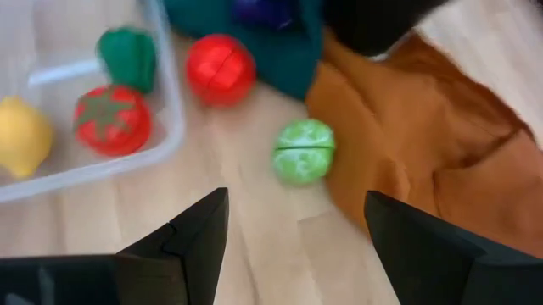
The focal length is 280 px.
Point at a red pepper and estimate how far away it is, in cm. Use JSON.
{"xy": [221, 68], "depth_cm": 20.8}
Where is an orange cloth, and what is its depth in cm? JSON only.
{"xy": [407, 136], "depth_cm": 23.3}
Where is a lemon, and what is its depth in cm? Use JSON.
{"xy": [21, 136], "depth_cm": 20.2}
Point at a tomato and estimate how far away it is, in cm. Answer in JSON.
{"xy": [113, 119], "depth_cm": 19.6}
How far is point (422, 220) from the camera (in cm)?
7.9
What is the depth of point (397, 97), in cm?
23.1
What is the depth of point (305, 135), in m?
0.210
